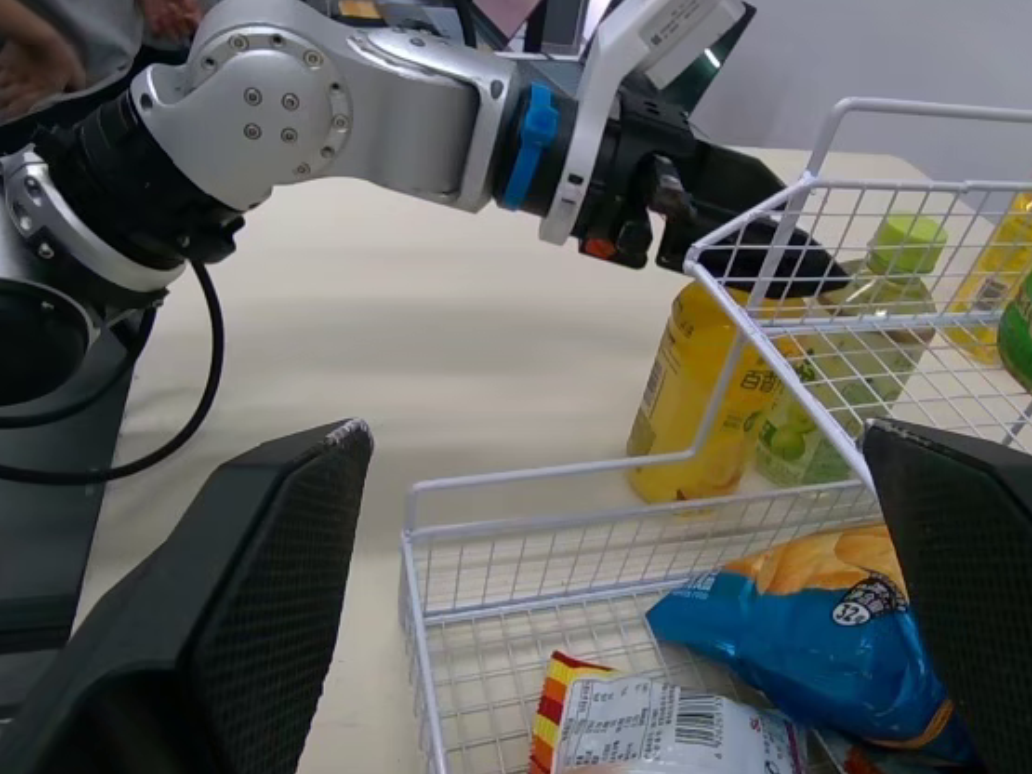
Input: Camera distance of the lime cap at [906, 242]?
Output: About 32 centimeters.
Input: In the real world, how wide is the lime cap at [906, 242]?
Output: About 3 centimeters.
Input: Give the depth of the yellow bottle at [700, 333] relative to the camera.
Output: About 31 centimeters.
